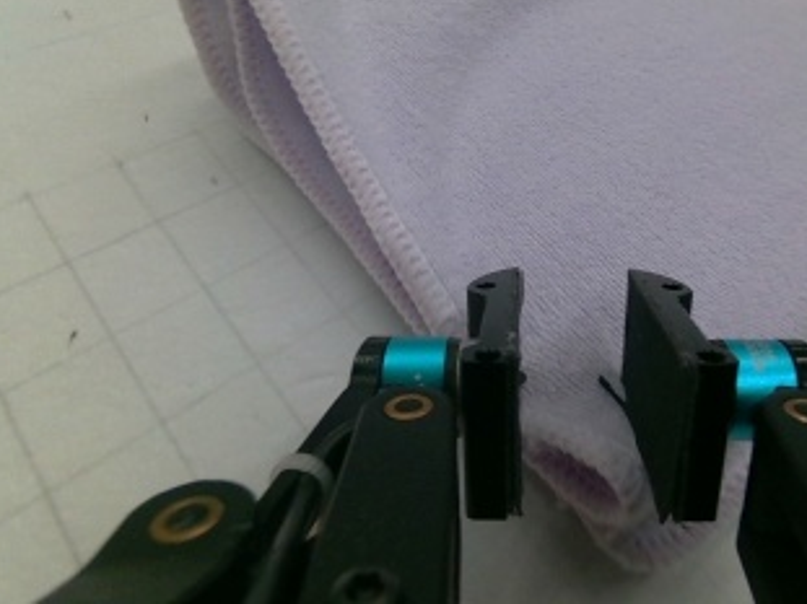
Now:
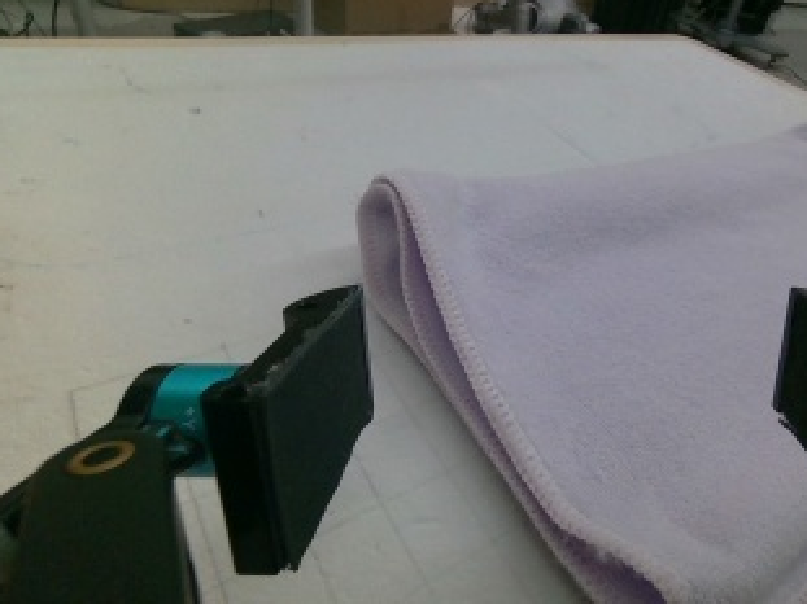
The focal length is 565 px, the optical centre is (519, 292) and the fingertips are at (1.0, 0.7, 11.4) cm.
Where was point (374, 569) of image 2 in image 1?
[254, 444]
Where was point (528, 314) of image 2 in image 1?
[436, 106]
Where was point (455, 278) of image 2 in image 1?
[326, 69]
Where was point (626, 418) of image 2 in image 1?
[573, 230]
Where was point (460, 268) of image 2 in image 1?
[331, 51]
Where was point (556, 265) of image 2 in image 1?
[475, 28]
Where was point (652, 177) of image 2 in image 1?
out of view
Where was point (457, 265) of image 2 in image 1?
[326, 48]
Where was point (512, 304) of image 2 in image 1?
[413, 95]
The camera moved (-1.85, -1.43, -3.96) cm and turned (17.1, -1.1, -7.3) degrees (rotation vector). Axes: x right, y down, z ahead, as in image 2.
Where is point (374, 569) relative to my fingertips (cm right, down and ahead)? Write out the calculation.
Same point in image 1: (254, 444)
Lens distortion: small
Corrected for the turn = (254, 444) rotated by (-17.1, 1.1, 7.3) degrees = (204, 603)
Parallax in x = 204 - 374 = -170 px
Pixels from centre = 204 - 519 = -315 px
Depth = (focal length · move right - pixels from centre · move ahead) / parallax = (565 · (-1.85) - (-315) · (-3.96)) / (-170) = (-1045.25 - 1247.4) / (-170) = -2292.65 / (-170) = 13.5 cm
Right of the camera = (x - centre x) · depth / focal length = (374 - 519) · 13.5 / 565 = -3.5 cm
Down from the camera = (y - centre y) · depth / focal length = (569 - 292) · 13.5 / 565 = 6.6 cm
From the fingertips = (right, down, depth) - fingertips = (-3.5, 6.6, 13.5) - (1.0, 0.7, 11.4) = (-4.5, 5.9, 2.1) cm
Is that point where the fingertips would close? no
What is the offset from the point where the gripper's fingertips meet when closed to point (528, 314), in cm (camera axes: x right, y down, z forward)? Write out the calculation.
Same point in image 1: (436, 106)
Lens distortion: small
Corrected for the turn = (436, 106) rotated by (-17.1, 1.1, 7.3) degrees = (464, 273)
Parallax in x = 464 - 528 = -64 px
Pixels from centre = 464 - 519 = -55 px
Depth = (focal length · move right - pixels from centre · move ahead) / parallax = (565 · (-1.85) - (-55) · (-3.96)) / (-64) = (-1045.25 - 217.8) / (-64) = -1263.05 / (-64) = 19.7 cm
Right of the camera = (x - centre x) · depth / focal length = (528 - 519) · 19.7 / 565 = 0.3 cm
Down from the camera = (y - centre y) · depth / focal length = (314 - 292) · 19.7 / 565 = 0.8 cm
From the fingertips = (right, down, depth) - fingertips = (0.3, 0.8, 19.7) - (1.0, 0.7, 11.4) = (-0.7, 0.1, 8.3) cm
Is that point where the fingertips would close? no
